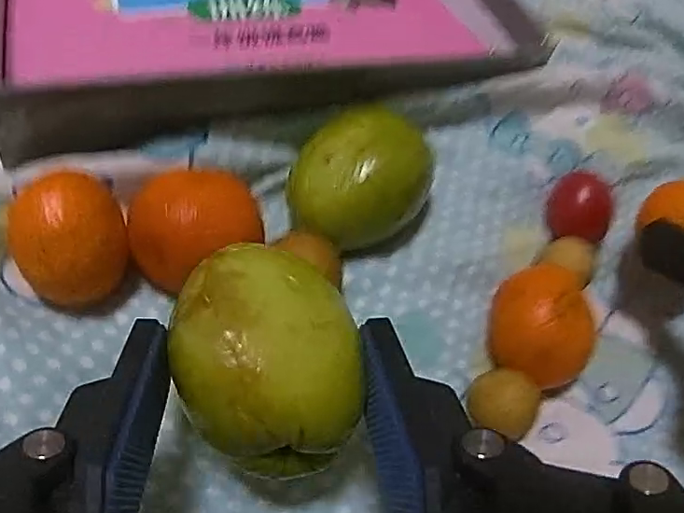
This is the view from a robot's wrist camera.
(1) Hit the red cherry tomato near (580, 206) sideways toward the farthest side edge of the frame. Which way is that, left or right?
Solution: left
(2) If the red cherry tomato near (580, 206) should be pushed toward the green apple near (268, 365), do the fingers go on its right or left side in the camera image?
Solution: right
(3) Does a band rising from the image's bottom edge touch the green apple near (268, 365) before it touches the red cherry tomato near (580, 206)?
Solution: yes
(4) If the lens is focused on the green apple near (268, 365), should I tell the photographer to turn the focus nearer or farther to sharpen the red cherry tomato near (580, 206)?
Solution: farther
